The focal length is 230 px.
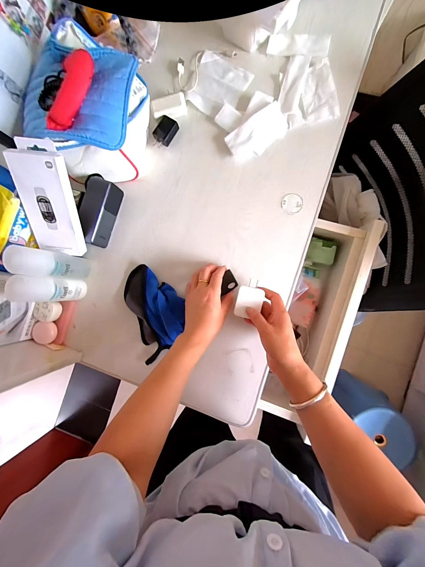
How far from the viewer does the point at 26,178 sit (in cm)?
35.8

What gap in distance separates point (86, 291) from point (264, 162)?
1.515ft

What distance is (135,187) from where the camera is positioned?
493 mm

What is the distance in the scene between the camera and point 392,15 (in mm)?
831

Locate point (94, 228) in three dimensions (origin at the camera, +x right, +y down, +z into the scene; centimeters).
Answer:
(-23.1, -10.7, 44.3)

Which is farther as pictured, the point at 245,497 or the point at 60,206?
the point at 60,206

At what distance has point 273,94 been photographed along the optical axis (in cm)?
46.2

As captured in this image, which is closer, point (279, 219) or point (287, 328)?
point (287, 328)

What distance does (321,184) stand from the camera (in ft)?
1.444

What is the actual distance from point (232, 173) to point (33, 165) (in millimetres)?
345

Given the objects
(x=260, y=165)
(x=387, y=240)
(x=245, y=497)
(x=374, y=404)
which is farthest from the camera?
(x=374, y=404)

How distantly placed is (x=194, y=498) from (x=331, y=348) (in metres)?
0.347

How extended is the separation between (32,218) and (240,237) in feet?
1.245

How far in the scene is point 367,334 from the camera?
1.202m

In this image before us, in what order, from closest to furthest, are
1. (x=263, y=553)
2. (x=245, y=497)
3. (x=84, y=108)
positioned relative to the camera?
(x=263, y=553)
(x=245, y=497)
(x=84, y=108)

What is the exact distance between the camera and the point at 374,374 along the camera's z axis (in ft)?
3.894

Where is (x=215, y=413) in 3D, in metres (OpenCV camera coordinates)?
(0.005, 0.255, 0.441)

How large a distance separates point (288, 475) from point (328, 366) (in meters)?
0.201

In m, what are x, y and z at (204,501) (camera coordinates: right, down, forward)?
(-0.010, 0.281, 0.291)

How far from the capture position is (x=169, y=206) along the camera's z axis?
48.6 centimetres

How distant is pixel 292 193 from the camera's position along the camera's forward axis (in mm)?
449

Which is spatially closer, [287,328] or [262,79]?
[287,328]

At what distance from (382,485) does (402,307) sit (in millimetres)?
376
